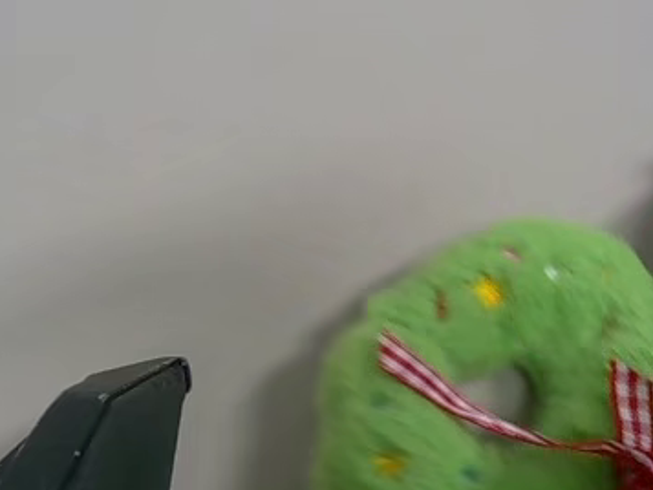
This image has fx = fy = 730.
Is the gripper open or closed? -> Can't tell; only one finger shows
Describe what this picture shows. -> A fuzzy green wreath with a red and white ribbon and small colored spots lies on a pale grey surface, with a dark gripper finger at the lower left.
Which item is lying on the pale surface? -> A fuzzy ring-shaped wreath
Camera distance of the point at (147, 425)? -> From where the picture was taken, the point at (147, 425) is about 8 centimetres away.
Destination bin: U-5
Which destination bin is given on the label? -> The destination bin is U-5.
